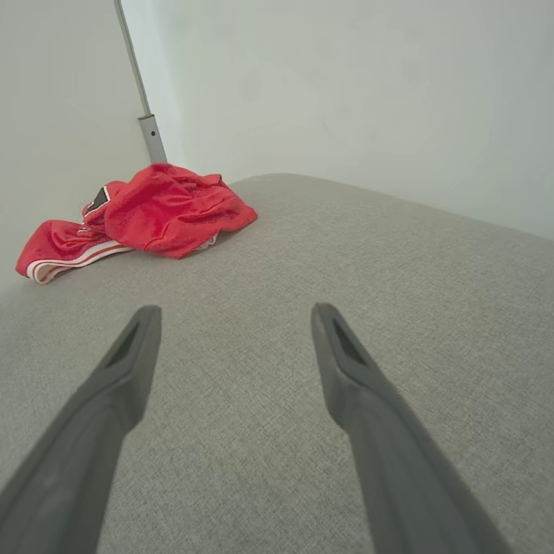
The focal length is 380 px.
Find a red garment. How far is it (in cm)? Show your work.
Pixel: (158, 214)
Endpoints: (20, 273), (226, 185)
Size in the image = sqrt((226 - 20)**2 + (273 - 185)**2) = 224 px
Real size ~ 24.4 cm
Distance = focal length * real size / size in the image = 380 * 24.4 / 224 = 41.4 cm
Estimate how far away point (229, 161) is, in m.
0.928
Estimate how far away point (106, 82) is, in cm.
91.1
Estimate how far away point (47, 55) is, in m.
0.821
